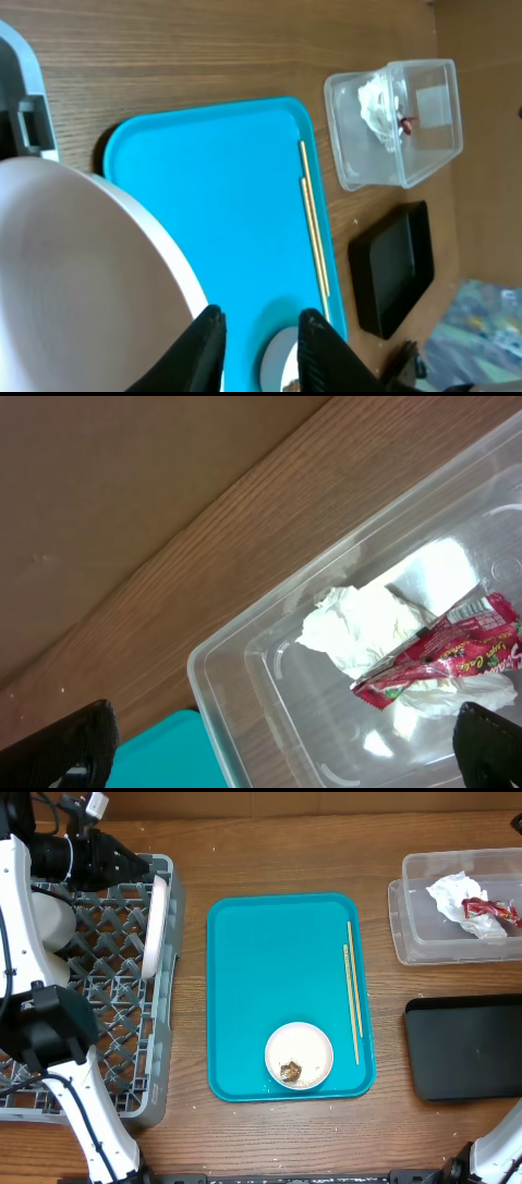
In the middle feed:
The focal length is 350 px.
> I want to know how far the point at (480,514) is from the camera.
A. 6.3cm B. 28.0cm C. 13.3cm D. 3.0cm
B
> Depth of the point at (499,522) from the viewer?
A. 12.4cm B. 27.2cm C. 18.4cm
B
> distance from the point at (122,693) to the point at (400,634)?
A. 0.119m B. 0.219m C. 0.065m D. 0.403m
D
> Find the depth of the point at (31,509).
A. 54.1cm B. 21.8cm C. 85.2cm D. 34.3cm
D
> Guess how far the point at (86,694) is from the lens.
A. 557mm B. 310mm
A
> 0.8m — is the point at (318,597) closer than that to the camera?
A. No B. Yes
B
